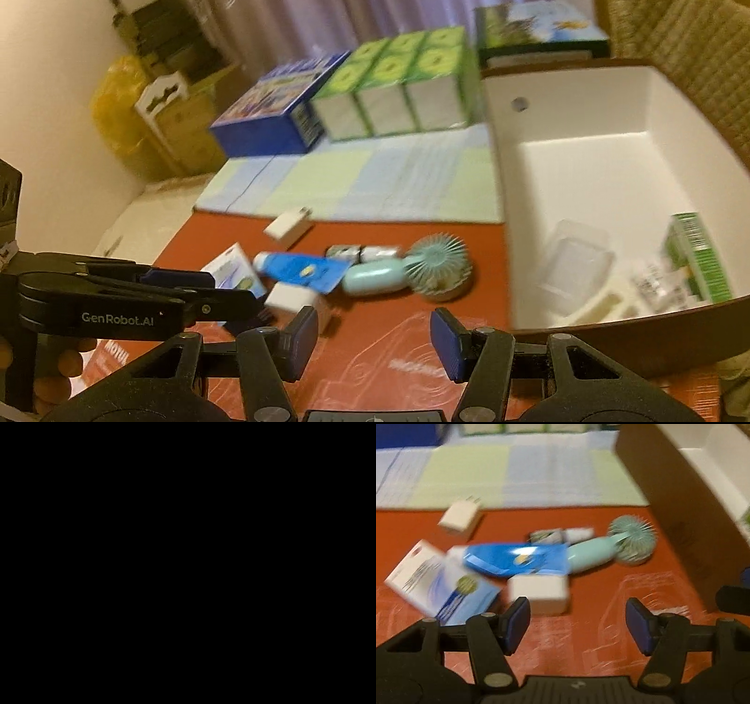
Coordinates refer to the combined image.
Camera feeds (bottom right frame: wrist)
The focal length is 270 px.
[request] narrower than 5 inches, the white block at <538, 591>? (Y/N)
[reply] Y
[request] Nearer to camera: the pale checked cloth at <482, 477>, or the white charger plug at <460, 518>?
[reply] The white charger plug, I think.
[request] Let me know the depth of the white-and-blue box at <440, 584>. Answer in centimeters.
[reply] It's about 24.6 centimeters away.
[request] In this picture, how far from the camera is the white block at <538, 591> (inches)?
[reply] 10.1 inches from the camera.
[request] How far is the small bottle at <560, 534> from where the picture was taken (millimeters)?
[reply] 333 millimeters from the camera.
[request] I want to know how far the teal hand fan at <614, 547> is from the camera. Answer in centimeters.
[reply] 33.0 centimeters or so.
